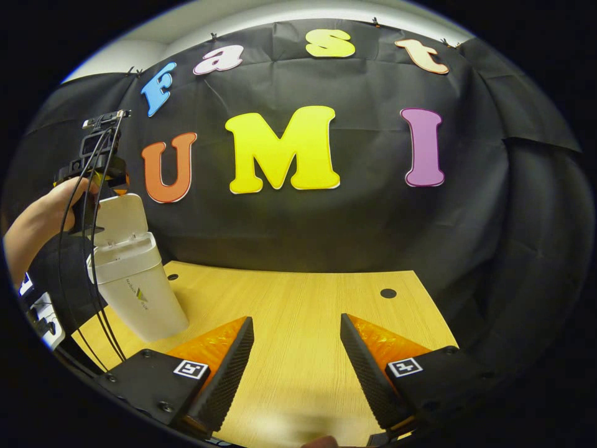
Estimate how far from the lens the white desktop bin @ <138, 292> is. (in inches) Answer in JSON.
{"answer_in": 12.7}
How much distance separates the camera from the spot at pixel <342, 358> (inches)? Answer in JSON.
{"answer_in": 13.6}
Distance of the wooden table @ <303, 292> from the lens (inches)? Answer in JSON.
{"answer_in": 24.7}
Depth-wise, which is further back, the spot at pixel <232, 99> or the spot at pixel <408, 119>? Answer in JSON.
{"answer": "spot at pixel <232, 99>"}
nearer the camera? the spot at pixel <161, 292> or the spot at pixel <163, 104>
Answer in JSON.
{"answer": "spot at pixel <161, 292>"}
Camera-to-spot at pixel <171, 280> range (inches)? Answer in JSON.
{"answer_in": 27.0}
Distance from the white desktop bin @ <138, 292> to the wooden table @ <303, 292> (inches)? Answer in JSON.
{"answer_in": 19.7}
